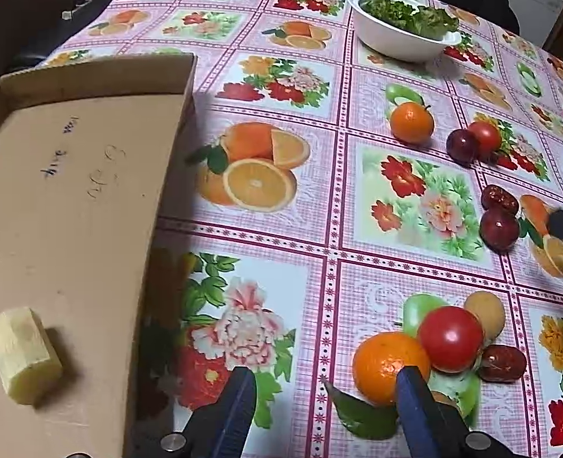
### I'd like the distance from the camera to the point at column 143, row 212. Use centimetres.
19.1

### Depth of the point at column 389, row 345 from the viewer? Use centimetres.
13.2

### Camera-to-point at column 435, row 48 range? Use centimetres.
33.3

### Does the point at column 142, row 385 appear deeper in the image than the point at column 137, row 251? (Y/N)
N

